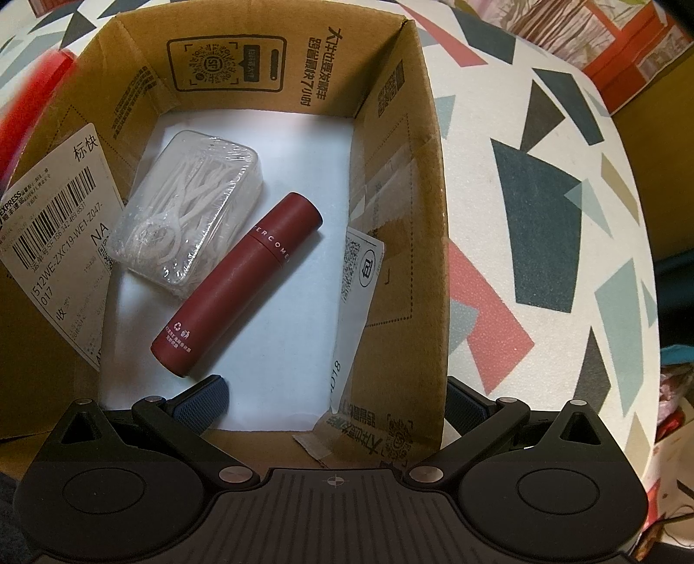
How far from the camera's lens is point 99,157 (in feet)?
0.384

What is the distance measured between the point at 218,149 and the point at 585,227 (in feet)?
1.105

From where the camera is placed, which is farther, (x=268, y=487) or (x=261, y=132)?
(x=261, y=132)

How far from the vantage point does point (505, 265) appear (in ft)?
0.719

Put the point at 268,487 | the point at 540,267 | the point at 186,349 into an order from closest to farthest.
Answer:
the point at 268,487 → the point at 186,349 → the point at 540,267

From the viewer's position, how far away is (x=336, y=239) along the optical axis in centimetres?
17.4

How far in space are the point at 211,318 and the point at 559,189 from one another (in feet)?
1.079

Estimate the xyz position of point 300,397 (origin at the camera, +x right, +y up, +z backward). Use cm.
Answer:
(-1.7, -4.5, -15.8)

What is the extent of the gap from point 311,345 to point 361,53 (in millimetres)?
159

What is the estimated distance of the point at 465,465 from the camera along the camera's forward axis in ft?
0.201

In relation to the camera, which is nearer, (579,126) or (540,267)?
(540,267)

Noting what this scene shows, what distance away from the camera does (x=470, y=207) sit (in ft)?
0.741

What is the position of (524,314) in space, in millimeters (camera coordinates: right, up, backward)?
(142, -6, -212)

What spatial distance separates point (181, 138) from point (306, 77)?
0.256 feet

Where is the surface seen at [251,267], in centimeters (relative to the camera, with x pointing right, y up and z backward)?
(-3.7, 1.8, -14.2)

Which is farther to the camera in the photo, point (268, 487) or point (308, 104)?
point (308, 104)

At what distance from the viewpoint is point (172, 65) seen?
13.1 centimetres

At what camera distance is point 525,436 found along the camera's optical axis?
0.078 meters

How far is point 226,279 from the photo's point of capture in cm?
13.8

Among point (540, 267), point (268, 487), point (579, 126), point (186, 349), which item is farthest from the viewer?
point (579, 126)

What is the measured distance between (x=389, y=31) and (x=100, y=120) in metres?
0.152

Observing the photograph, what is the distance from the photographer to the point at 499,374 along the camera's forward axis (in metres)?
0.199

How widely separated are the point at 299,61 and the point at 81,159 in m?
0.124
